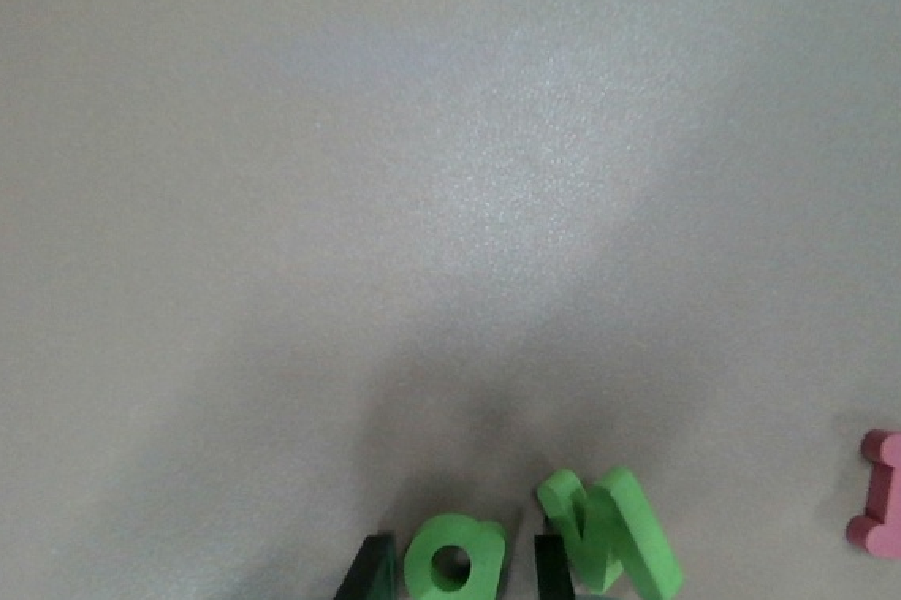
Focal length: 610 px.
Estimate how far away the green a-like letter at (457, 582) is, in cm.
15.4
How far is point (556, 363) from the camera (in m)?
0.158
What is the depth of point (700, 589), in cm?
16.2
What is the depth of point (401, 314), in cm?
15.6
